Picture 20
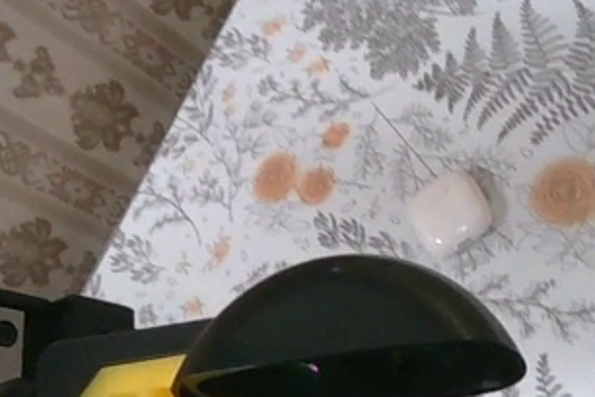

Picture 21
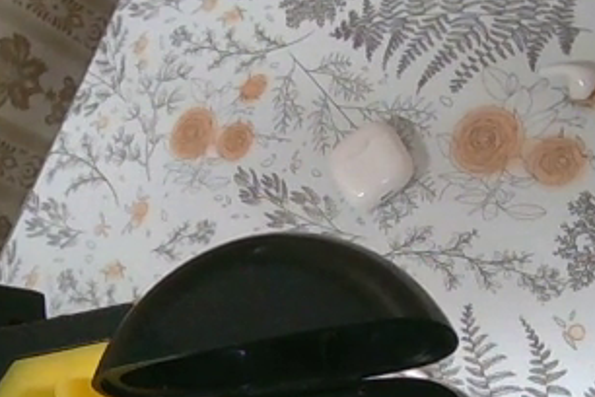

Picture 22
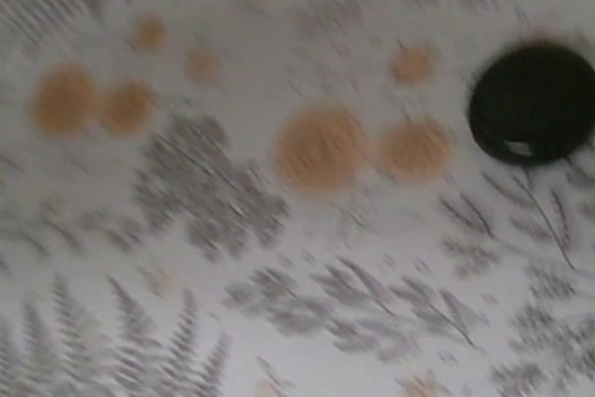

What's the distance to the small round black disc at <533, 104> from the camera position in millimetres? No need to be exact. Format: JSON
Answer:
{"estimate_mm": 278}
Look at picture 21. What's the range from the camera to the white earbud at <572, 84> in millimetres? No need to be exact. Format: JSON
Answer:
{"estimate_mm": 394}
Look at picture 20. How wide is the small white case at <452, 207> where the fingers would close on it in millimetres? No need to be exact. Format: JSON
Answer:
{"estimate_mm": 46}
